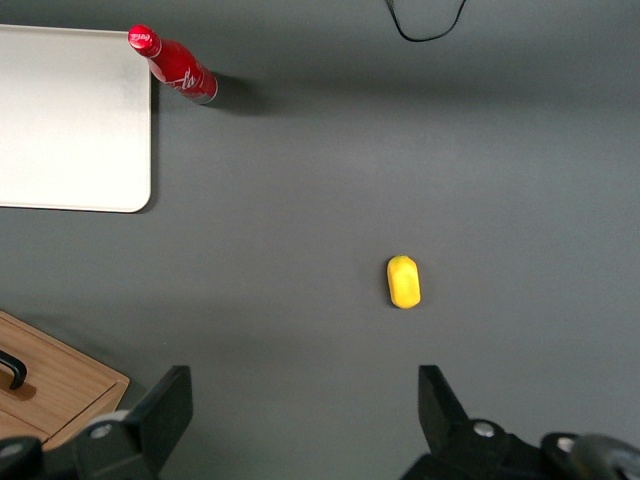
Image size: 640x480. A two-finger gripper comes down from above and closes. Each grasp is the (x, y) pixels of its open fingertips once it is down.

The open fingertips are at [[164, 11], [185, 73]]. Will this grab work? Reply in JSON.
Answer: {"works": false, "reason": "slips"}

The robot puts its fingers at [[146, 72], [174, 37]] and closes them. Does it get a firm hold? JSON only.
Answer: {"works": true}

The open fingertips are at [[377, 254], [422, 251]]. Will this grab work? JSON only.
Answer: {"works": false, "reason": "slips"}

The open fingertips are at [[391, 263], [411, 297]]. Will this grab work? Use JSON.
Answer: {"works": false, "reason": "too_narrow"}

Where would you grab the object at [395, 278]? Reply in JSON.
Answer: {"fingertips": [[381, 283], [421, 277]]}

